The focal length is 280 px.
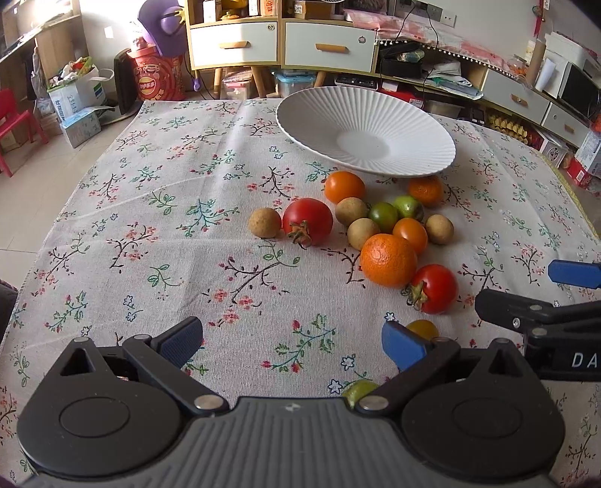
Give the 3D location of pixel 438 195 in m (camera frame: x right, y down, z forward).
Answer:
(0.145, -0.061, 0.244)

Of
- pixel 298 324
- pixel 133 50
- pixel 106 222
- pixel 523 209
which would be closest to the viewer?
pixel 298 324

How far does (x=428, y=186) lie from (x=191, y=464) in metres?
0.275

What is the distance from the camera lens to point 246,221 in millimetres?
242

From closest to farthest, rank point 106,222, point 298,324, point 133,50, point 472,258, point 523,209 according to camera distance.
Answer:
point 298,324 < point 472,258 < point 106,222 < point 523,209 < point 133,50

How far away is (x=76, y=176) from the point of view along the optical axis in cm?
83.5

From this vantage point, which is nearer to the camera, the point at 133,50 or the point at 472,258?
the point at 472,258

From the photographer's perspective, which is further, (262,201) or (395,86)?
(395,86)

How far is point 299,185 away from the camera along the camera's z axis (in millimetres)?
271

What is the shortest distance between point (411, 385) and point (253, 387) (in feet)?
0.396

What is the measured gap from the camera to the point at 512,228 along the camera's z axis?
0.803 ft

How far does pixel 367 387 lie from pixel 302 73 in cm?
127.3

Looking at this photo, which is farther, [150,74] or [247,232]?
[150,74]

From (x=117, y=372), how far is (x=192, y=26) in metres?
1.246

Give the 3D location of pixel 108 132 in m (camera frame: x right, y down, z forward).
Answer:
(-0.871, -0.592, 1.027)

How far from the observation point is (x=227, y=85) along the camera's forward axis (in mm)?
1066

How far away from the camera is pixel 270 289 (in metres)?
0.203

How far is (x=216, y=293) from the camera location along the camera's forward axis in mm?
200

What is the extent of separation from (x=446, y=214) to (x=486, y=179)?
126mm

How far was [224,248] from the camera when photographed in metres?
0.222

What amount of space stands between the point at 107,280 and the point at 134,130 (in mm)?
277

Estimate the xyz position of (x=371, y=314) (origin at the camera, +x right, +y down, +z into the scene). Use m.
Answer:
(0.057, 0.041, 0.191)

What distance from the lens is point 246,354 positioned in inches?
6.79
